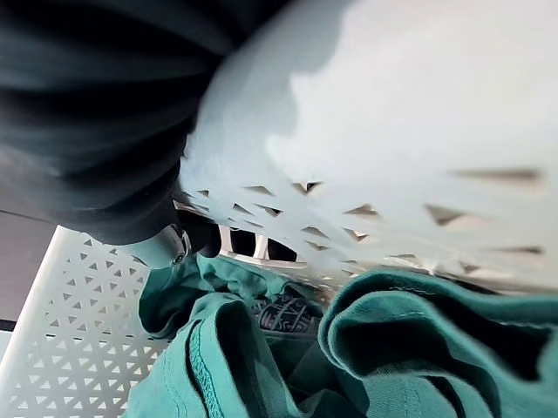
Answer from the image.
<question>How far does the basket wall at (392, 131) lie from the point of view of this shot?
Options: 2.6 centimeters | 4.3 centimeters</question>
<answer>4.3 centimeters</answer>
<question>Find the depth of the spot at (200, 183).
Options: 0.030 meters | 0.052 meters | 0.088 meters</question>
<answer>0.088 meters</answer>
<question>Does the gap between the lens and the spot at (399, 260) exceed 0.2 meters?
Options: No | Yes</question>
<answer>No</answer>
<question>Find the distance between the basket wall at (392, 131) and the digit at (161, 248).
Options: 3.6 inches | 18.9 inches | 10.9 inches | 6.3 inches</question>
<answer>3.6 inches</answer>
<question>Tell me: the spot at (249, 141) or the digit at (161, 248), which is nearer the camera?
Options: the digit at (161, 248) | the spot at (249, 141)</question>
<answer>the spot at (249, 141)</answer>
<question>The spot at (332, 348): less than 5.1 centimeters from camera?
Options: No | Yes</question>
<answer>No</answer>
